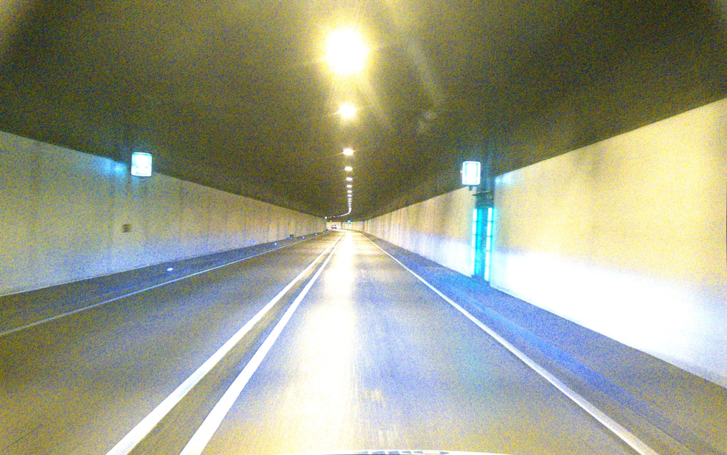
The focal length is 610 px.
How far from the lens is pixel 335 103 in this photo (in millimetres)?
17577

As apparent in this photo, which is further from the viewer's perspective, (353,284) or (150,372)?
(353,284)

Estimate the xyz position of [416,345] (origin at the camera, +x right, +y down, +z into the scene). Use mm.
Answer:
(635, 1553, 8228)

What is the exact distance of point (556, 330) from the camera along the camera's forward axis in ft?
29.7

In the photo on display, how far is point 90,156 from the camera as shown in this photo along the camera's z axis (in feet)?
45.6

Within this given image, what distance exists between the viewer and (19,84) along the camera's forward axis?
10.8m

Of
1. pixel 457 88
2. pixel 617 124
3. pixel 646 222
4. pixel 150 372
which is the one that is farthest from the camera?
pixel 457 88

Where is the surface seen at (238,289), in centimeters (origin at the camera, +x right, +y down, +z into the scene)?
(-309, 147, 1443)

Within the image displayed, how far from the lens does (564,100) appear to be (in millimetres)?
10622

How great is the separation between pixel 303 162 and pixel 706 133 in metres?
28.9

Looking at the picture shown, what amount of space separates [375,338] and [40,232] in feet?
24.2

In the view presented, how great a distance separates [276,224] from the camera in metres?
48.7

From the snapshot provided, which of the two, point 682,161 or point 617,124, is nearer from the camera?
point 682,161

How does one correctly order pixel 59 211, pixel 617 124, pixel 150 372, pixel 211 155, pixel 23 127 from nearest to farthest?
pixel 150 372
pixel 617 124
pixel 23 127
pixel 59 211
pixel 211 155

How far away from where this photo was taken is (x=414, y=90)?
51.0ft

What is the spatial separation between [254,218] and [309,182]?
42.5ft

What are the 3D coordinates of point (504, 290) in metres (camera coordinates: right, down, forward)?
(3.07, 1.44, 13.88)

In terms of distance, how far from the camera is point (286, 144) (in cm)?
2690

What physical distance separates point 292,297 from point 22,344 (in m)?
6.25

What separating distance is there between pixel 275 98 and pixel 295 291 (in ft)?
18.9

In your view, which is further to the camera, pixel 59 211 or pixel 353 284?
pixel 353 284

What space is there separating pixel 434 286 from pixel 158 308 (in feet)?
26.8

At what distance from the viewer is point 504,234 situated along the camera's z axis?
14.2 m
